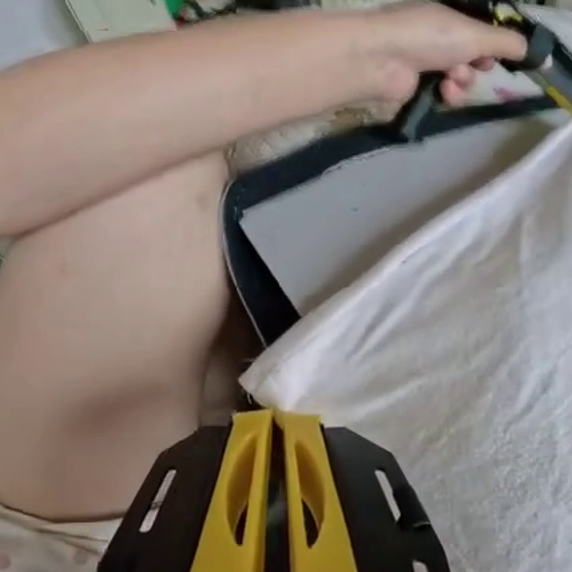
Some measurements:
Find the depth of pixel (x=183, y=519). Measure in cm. 6.9 centimetres.
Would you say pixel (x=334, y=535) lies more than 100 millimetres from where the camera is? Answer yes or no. No.
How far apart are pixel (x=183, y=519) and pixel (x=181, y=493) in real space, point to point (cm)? 0.8 centimetres.
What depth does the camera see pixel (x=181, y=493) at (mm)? 77 millimetres.
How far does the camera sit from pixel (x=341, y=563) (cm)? 5.9 centimetres.
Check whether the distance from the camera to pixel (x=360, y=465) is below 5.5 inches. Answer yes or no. Yes.
